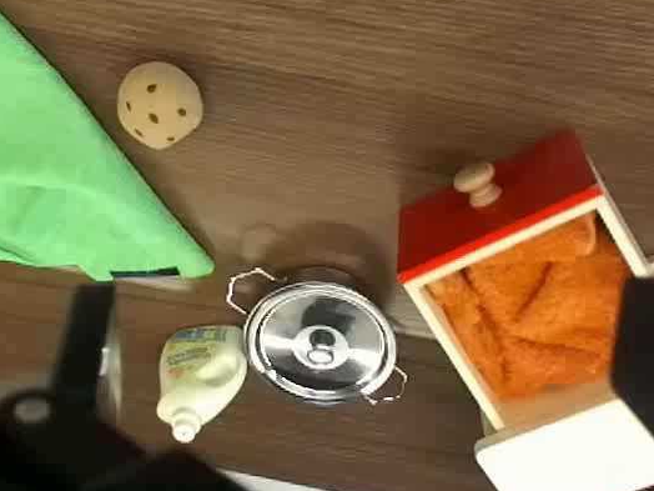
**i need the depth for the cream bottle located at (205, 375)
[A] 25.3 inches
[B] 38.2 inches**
[A]

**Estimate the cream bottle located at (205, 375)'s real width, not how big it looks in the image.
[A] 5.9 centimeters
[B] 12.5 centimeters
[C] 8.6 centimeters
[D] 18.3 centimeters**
[A]

